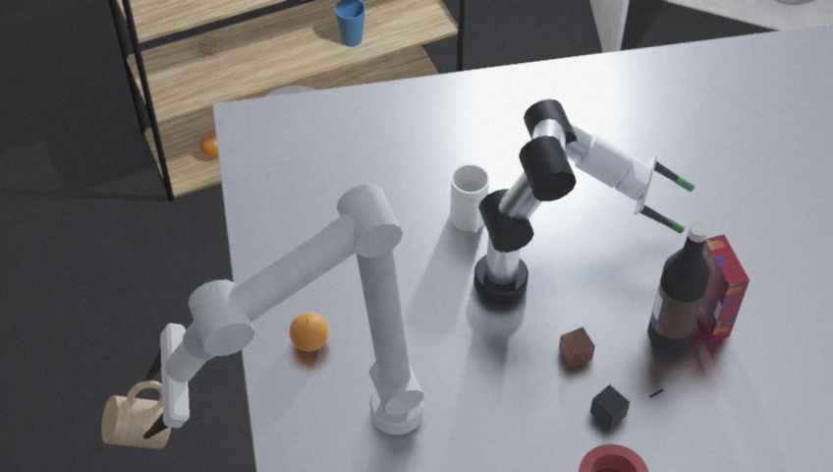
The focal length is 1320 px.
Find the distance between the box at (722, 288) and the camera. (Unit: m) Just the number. 2.19
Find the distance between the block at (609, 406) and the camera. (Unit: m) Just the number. 2.17
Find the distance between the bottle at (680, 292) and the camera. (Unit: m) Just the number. 2.15
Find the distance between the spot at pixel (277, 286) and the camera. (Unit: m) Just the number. 1.72
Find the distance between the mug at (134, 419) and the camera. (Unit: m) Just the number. 1.91
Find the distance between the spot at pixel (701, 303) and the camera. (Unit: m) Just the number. 2.30
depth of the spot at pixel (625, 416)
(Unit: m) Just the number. 2.21
